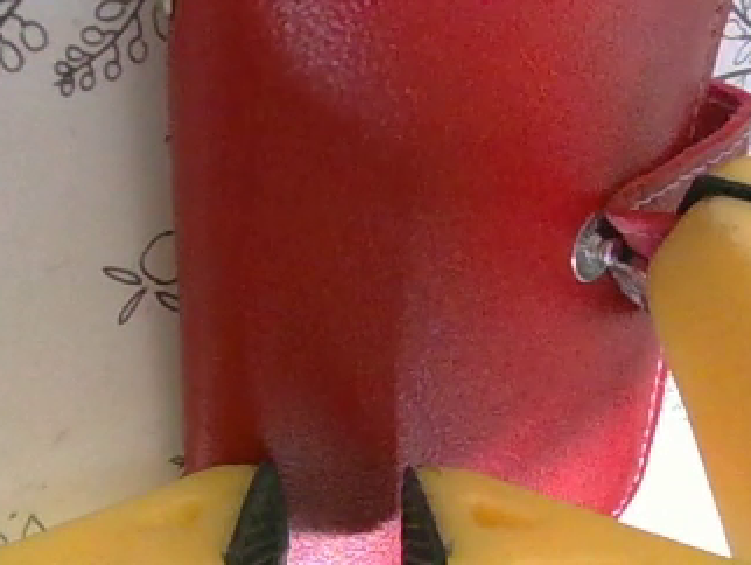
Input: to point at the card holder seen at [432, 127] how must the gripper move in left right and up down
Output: right 0.9 cm; up 3.8 cm
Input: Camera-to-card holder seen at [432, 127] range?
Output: roughly 8.7 cm
